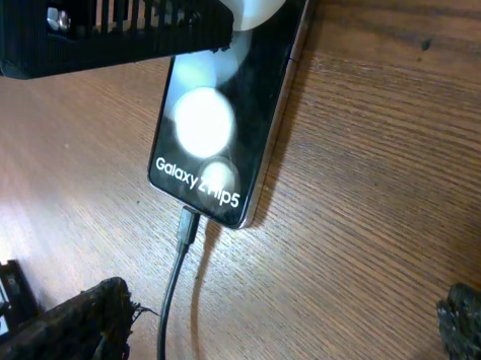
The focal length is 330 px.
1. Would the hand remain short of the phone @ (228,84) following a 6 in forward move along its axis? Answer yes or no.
no
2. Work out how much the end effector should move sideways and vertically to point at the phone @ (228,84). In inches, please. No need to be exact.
left 1 in, then up 2 in
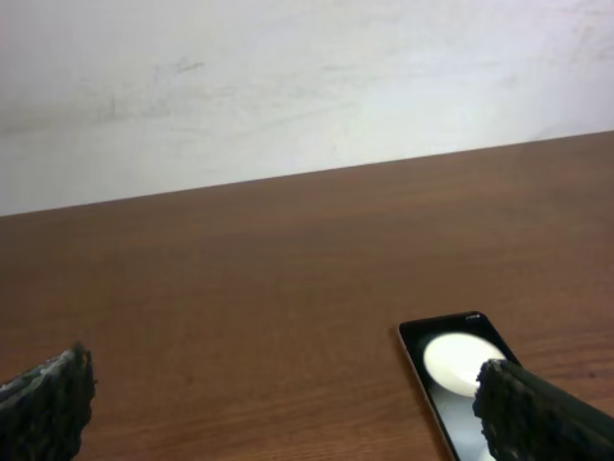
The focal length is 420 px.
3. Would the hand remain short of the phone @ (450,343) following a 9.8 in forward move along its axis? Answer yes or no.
no
